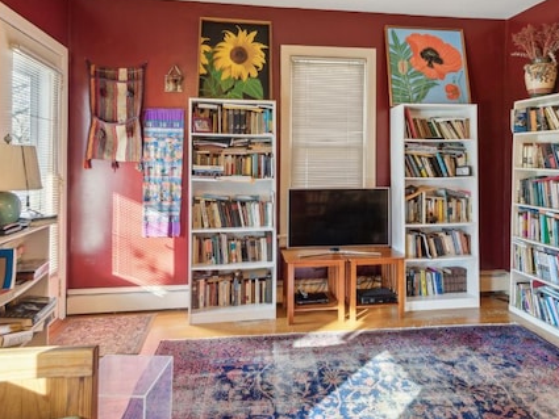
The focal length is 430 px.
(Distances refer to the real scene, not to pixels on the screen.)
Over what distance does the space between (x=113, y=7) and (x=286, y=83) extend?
164 centimetres

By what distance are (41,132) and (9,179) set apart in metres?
1.50

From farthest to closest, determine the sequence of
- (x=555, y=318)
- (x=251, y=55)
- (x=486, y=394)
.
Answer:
(x=251, y=55), (x=555, y=318), (x=486, y=394)

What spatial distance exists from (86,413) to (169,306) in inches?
97.0

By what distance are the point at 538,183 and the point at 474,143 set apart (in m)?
0.66

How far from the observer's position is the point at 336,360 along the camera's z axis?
2.88 m

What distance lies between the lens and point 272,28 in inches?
153

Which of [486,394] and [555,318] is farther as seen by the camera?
[555,318]

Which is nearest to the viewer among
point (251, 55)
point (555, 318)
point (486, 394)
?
point (486, 394)

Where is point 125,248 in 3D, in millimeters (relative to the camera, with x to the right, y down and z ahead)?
(-1365, 344, 3925)

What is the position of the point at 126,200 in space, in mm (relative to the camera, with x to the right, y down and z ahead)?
(-1351, -90, 3891)

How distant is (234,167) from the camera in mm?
3696

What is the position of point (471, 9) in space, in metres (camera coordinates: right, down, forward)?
(1.82, -1.90, 3.84)

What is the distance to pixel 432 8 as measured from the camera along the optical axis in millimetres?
3830

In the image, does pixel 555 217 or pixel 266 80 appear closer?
pixel 555 217

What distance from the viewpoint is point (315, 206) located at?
12.3ft

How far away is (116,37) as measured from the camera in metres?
3.77

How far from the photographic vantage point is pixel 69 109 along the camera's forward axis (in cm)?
376

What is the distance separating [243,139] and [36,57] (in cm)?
164

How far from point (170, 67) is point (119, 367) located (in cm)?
265

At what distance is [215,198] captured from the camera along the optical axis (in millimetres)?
3723

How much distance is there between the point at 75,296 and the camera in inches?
153
